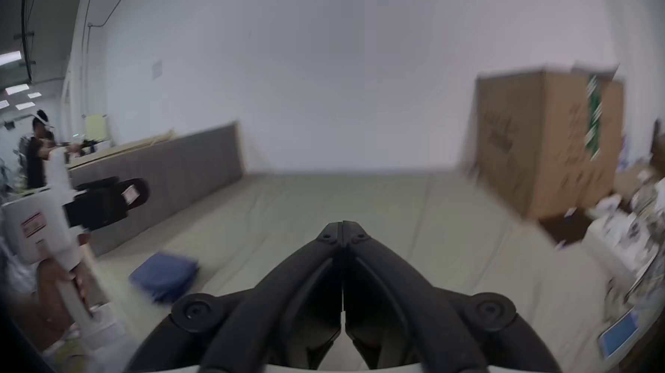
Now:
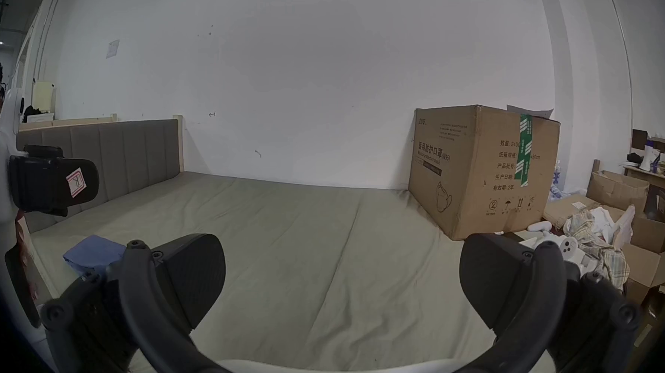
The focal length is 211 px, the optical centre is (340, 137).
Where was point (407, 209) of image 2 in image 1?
[477, 189]
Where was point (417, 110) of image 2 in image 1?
[479, 78]
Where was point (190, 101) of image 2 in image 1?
[243, 104]
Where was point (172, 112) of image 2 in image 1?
[229, 119]
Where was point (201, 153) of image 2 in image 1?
[262, 152]
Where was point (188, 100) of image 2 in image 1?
[240, 103]
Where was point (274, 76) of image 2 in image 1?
[322, 65]
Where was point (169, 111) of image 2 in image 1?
[224, 118]
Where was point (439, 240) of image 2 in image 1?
[512, 223]
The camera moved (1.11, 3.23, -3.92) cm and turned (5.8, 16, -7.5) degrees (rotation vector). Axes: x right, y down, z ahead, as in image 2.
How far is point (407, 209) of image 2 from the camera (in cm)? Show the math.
In image 1: (477, 189)
Lens distortion: too large to triangulate
Estimated depth ≈ 92.9 cm
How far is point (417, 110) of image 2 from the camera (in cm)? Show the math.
In image 1: (479, 78)
Lens distortion: too large to triangulate
Estimated depth ≈ 119.9 cm
